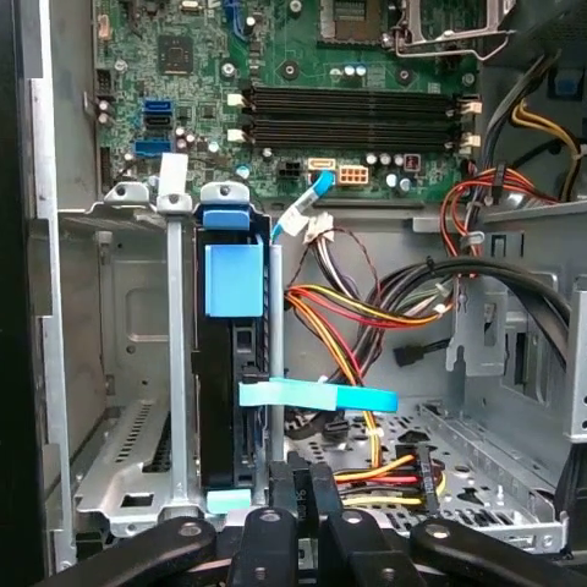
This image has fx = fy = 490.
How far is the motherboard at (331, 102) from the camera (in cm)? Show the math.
Real size ≈ 22.5 cm
Opposite edges: (97, 102), (462, 102)
Size in pixels = 462 - 97 = 365 px
Depth = focal length * real size / size in pixels = 490 * 22.5 / 365 = 30.2 cm
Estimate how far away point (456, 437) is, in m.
0.281
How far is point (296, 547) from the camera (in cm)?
9.8
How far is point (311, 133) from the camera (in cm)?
30.4
